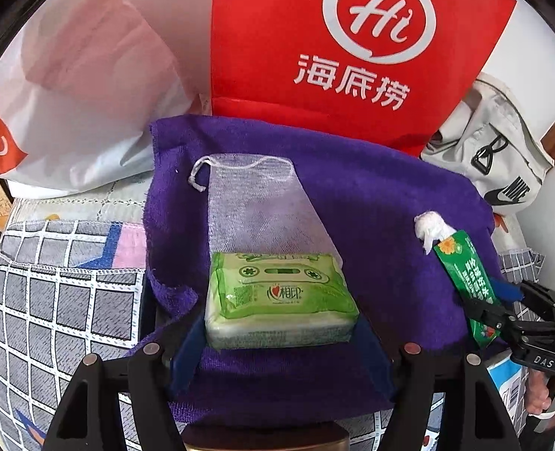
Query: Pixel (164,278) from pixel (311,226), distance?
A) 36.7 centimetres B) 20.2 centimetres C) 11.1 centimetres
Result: C)
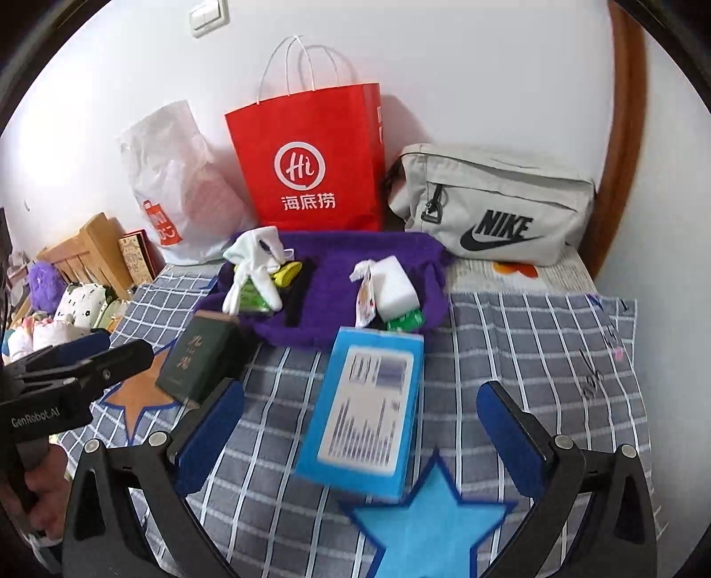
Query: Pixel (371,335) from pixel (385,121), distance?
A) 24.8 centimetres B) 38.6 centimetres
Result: B)
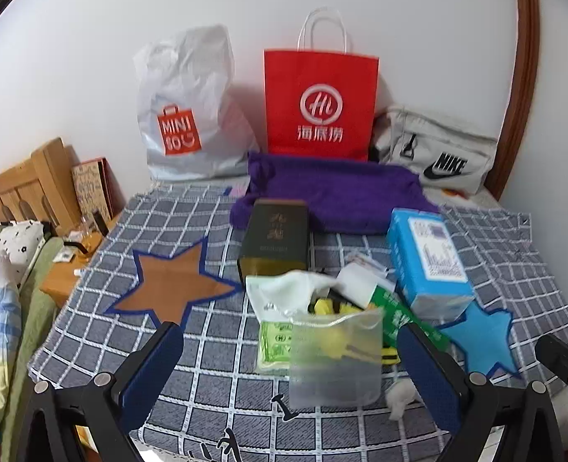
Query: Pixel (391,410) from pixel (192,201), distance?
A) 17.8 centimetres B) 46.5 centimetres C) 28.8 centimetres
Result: B)
